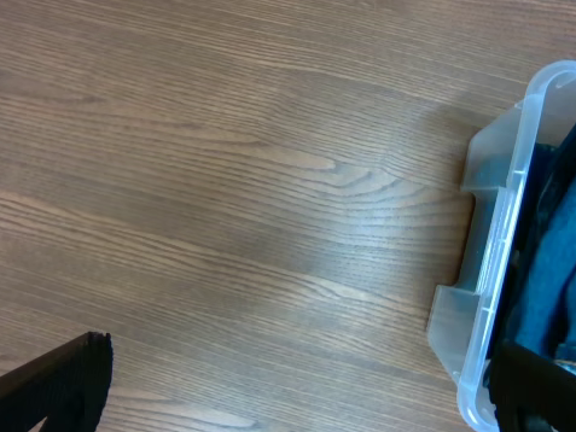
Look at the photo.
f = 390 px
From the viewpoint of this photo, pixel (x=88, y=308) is 41.8 cm away.
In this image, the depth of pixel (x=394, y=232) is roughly 41.1 cm.
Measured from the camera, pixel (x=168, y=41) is 42.2 cm away.
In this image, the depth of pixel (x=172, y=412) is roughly 41.3 cm.
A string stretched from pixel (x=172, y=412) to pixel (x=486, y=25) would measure 53.1 cm.
